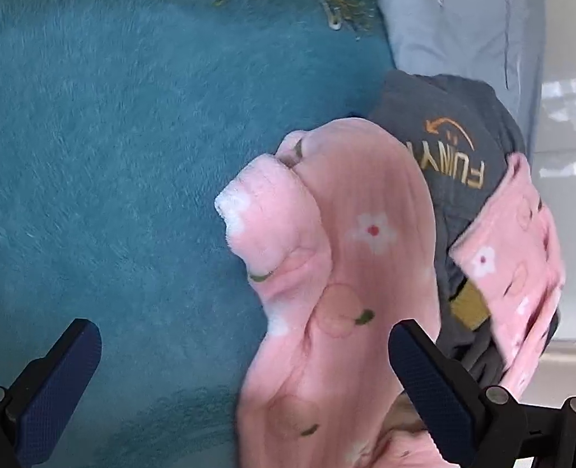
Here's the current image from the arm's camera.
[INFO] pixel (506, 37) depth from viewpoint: 51.6 centimetres
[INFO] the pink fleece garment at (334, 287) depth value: 24.7 centimetres
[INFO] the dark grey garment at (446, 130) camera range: 29.3 centimetres
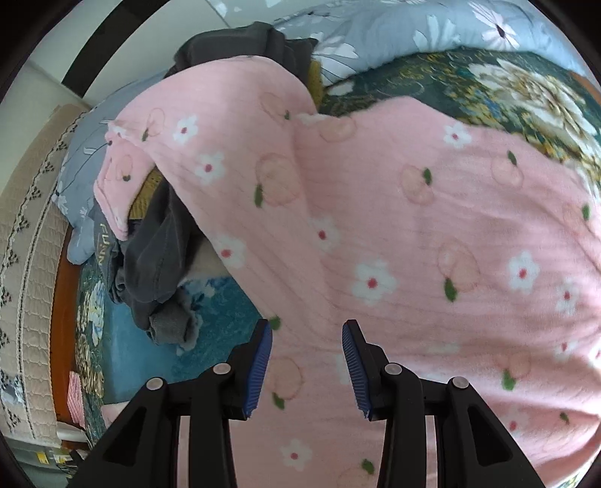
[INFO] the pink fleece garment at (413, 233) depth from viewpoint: 17.4 centimetres
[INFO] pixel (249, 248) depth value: 18.4 centimetres
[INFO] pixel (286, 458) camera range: 17.4 centimetres
